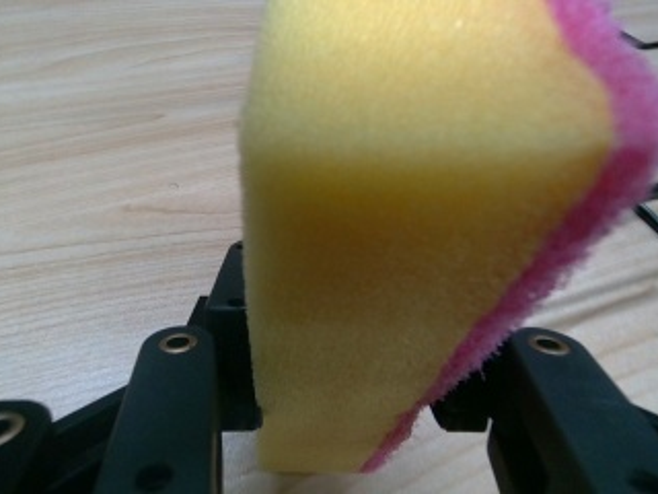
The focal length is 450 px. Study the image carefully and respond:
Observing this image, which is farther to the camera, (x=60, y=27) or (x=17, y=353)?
(x=60, y=27)

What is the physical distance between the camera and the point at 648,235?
0.672 feet

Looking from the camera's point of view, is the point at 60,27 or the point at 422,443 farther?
the point at 60,27

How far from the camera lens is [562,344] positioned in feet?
0.25

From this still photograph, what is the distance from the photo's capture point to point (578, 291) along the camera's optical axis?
0.18 metres

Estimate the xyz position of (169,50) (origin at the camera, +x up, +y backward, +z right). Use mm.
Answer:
(112, -246, -91)

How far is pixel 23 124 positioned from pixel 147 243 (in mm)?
95

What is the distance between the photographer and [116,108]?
0.686 ft

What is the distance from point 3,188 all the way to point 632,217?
272mm

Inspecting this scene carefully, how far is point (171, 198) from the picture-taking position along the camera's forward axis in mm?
179

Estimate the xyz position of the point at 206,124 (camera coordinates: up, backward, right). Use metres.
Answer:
(0.059, -0.211, -0.059)

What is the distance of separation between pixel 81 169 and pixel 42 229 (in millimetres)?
34

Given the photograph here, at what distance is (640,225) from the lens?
20.9cm

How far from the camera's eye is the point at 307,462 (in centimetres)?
9.3

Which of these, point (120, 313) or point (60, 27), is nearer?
point (120, 313)

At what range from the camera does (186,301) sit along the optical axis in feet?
0.50

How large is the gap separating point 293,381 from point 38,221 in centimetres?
15.0

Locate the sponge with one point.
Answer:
(416, 206)
